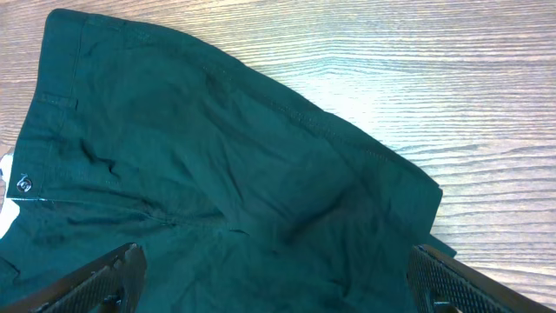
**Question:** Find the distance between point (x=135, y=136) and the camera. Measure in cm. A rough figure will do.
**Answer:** 30 cm.

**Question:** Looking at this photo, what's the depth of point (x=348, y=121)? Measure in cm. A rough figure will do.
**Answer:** 31 cm.

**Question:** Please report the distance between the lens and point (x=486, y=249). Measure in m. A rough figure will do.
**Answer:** 0.28 m.

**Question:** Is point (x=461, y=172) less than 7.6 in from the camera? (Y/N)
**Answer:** N.

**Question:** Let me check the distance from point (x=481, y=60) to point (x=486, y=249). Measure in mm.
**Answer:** 195 mm.

